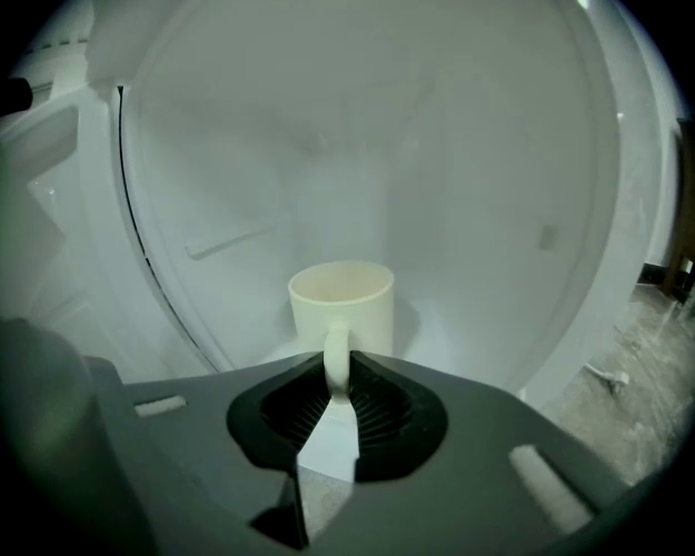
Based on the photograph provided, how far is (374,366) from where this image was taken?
0.284 ft

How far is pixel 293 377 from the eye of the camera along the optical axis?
7.1cm

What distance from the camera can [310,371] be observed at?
84 millimetres

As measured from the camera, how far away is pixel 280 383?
2.54 inches

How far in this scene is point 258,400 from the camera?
0.051m

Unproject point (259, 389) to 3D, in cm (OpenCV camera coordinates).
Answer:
(-3.6, 4.6, 5.7)

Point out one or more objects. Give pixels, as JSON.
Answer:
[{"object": "cream cup", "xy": [341, 304]}]

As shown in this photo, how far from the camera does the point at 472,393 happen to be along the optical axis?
56 mm

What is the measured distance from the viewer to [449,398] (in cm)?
5.6

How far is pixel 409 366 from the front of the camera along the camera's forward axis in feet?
0.281
